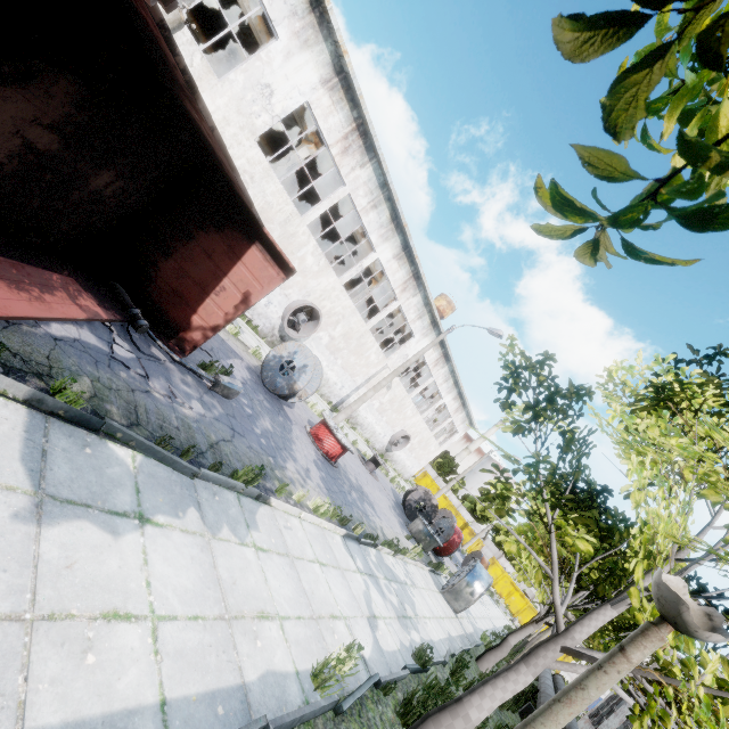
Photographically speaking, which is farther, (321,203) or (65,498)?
(321,203)

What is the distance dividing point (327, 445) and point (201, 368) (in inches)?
261

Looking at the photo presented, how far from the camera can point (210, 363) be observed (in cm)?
838

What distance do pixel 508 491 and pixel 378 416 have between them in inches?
997

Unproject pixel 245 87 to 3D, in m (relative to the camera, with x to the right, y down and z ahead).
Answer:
(-4.29, -9.99, 13.13)

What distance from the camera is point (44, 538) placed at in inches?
113

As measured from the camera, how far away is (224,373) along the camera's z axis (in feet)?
28.9

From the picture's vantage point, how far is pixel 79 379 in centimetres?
452

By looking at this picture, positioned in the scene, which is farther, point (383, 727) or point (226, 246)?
point (226, 246)

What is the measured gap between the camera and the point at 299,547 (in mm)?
6621

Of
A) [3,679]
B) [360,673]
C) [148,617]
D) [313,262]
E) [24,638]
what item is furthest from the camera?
[313,262]

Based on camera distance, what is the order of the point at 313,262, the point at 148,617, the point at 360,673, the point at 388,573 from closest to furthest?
1. the point at 148,617
2. the point at 360,673
3. the point at 388,573
4. the point at 313,262

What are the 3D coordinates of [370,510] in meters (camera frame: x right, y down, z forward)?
(0.24, 5.71, 14.21)

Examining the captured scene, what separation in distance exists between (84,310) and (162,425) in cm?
210

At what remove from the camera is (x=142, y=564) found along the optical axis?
3.48 meters

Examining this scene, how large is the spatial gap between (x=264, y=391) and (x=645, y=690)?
1107 cm

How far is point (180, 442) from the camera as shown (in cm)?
556

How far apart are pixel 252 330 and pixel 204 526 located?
14.8 meters

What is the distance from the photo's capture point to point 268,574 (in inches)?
204

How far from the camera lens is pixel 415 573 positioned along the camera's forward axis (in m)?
13.4

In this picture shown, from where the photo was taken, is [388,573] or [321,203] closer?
[388,573]

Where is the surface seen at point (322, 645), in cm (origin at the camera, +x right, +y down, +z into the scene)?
(-59, 397, 516)

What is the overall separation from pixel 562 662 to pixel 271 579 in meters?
3.88
